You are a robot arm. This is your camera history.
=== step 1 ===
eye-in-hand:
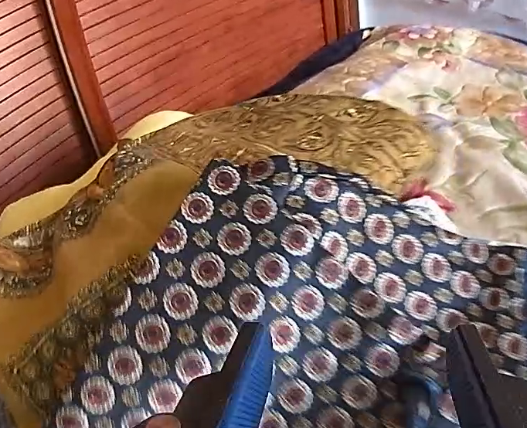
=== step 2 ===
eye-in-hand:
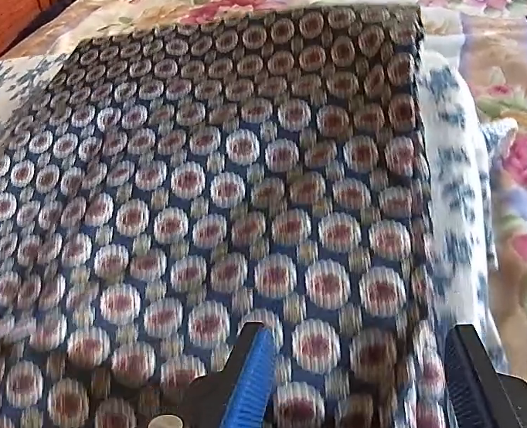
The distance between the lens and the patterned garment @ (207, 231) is 17.1 centimetres.
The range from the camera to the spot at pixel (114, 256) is 17.2 centimetres.
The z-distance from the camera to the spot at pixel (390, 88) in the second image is 19.4 centimetres.
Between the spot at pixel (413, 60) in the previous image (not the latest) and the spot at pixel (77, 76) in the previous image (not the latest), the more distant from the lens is the spot at pixel (413, 60) in the previous image (not the latest).
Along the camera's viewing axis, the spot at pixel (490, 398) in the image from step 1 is 8.2 centimetres out.
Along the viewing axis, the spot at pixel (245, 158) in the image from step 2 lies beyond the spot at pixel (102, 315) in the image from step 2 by 3.5 centimetres.
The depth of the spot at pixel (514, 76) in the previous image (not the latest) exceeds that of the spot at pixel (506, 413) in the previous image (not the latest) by 88.2 centimetres.
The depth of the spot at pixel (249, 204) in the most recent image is 17.5 centimetres.
